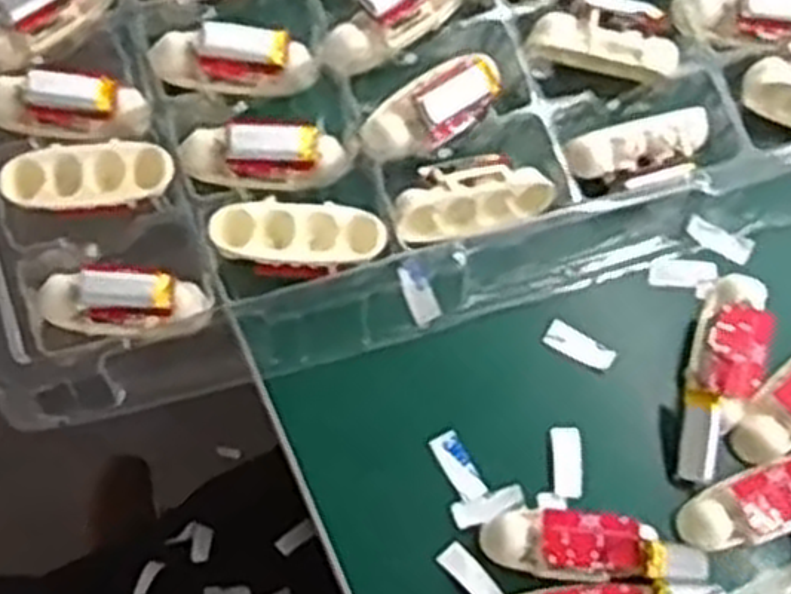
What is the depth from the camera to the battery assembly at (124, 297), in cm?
42.2
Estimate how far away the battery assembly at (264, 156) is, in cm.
43.5
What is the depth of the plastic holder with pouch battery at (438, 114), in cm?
43.6
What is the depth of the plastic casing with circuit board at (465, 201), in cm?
42.9
